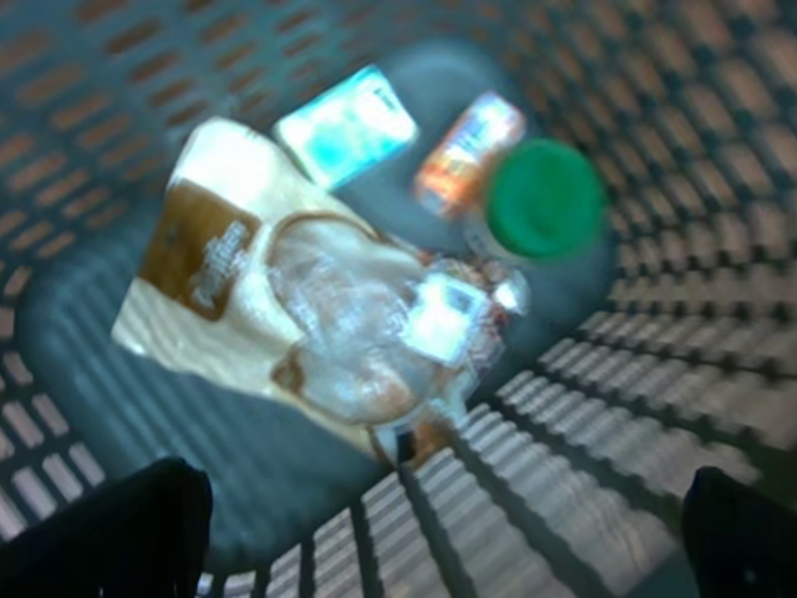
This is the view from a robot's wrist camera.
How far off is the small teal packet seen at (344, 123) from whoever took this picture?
Roughly 34.2 cm.
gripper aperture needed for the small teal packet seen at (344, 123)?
Roughly 5.4 cm.
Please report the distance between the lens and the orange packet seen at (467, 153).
Roughly 33.0 cm.
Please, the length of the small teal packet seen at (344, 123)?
Roughly 7.6 cm.
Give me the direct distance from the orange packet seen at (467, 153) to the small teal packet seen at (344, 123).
Roughly 8.1 cm.
